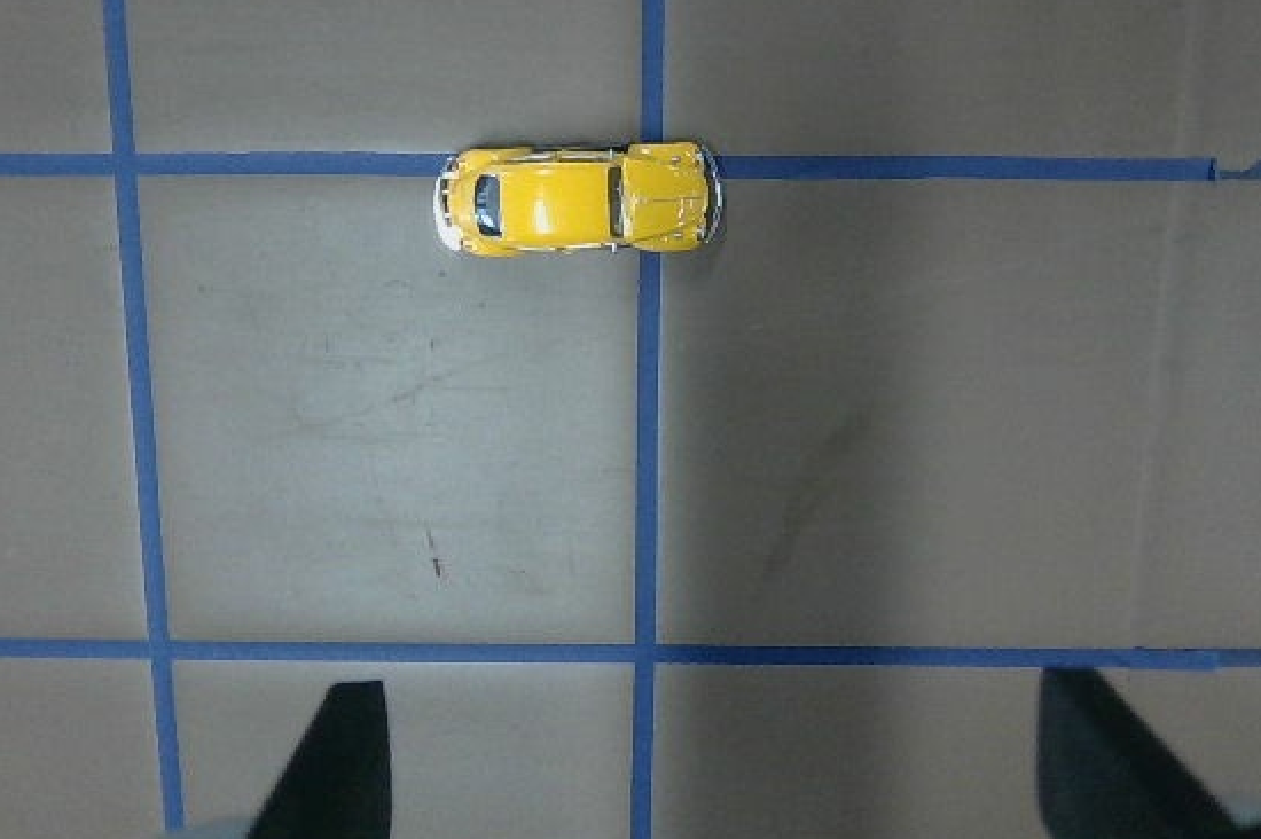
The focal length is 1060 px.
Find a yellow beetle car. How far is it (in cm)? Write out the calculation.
Position in the image: (640, 195)
Endpoints: (576, 147), (579, 248)
Size in the image = sqrt((579 - 576)**2 + (248 - 147)**2) = 101 px
Physical size ~ 4.6 cm
Distance = focal length * physical size / size in the image = 1060 * 4.6 / 101 = 48.3 cm
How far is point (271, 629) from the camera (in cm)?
52.2
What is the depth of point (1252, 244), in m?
0.484
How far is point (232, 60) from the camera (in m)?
0.474
